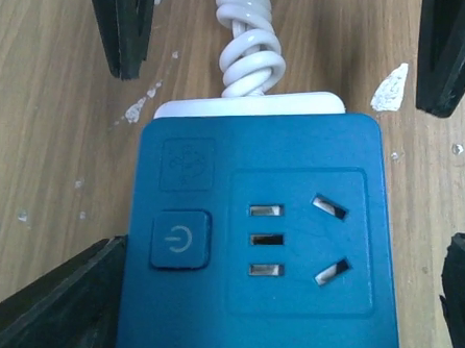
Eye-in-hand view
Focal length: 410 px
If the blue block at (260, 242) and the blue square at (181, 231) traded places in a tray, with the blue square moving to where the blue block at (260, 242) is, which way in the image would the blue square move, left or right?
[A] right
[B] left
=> A
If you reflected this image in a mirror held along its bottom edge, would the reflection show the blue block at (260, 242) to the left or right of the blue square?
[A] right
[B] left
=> A
